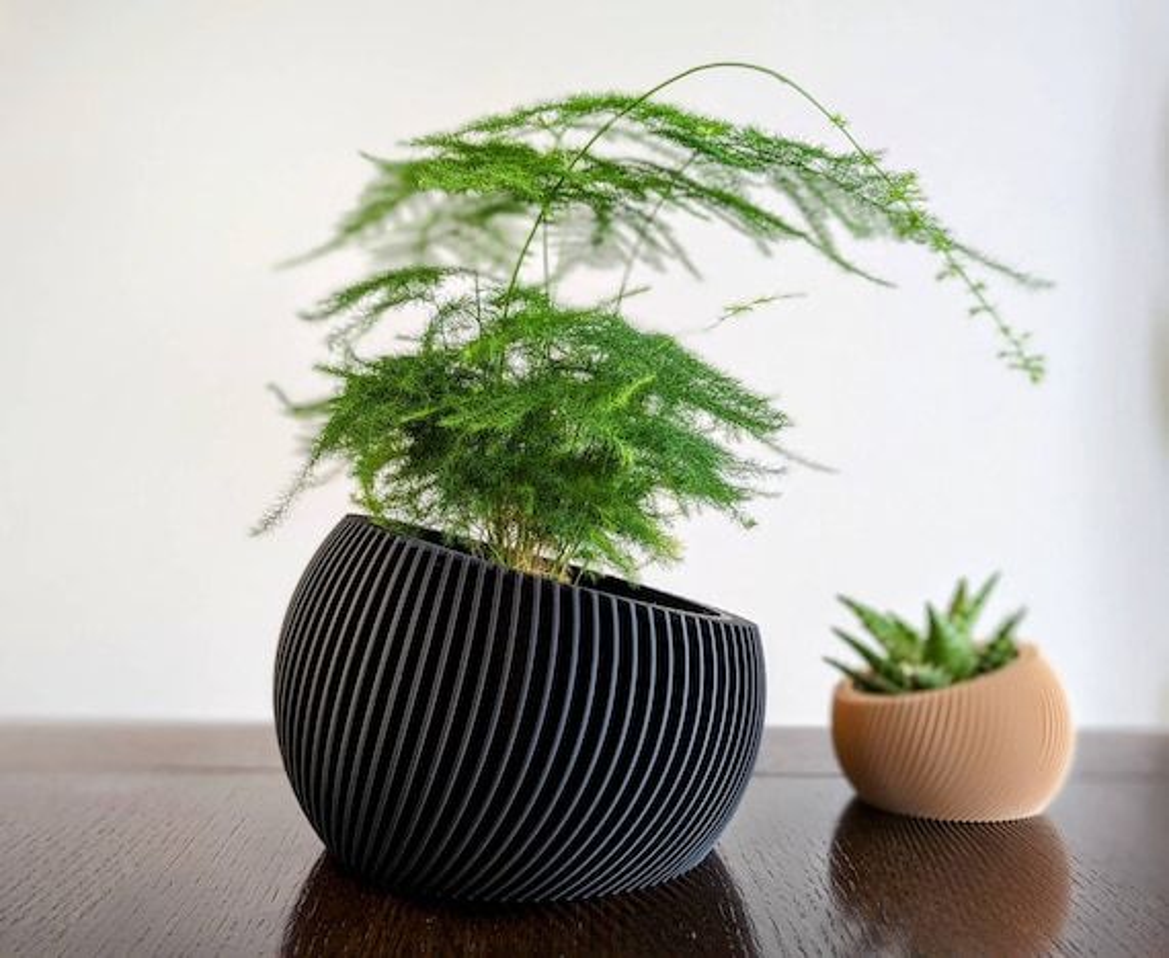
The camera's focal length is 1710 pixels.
Operator: Give me the range from the camera to the feathery green foliage near <550, 366>. Report lengths in m. Round it. Leave out the unit.
Robot: 0.57
Operator: distance from camera to the potted plant near <550, 495>? Report lengths in m. Round it. Leave out the unit.
Robot: 0.56
Operator: How far off is the ribbed black pot near <509, 721> from whoever took this picture? Report lengths in m. Round it. Leave out the unit.
Robot: 0.52
Operator: What's the distance between the potted plant near <550, 495> and the fern stem near <864, 154>? Report lengths in m. Round it. Leave out the unit.
Robot: 0.15
